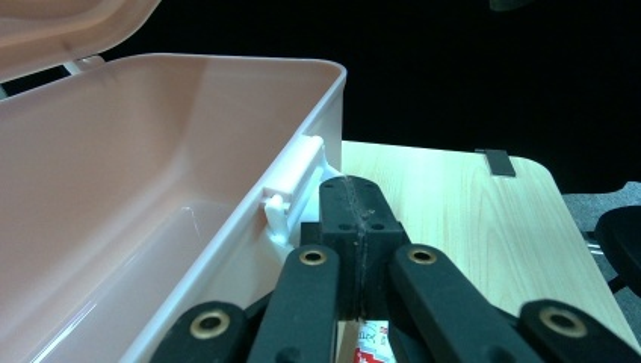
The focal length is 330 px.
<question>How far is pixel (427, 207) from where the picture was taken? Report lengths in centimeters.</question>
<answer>Maybe 27.9 cm.</answer>
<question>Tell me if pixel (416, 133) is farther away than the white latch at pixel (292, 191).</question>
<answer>yes</answer>
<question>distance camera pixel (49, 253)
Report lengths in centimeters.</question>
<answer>Approximately 19.1 cm.</answer>
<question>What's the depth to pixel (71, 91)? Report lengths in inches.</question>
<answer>It's 7.5 in away.</answer>
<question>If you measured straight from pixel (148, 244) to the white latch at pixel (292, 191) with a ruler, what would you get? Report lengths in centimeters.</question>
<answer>About 21.8 cm apart.</answer>
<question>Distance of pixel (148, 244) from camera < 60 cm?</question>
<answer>yes</answer>
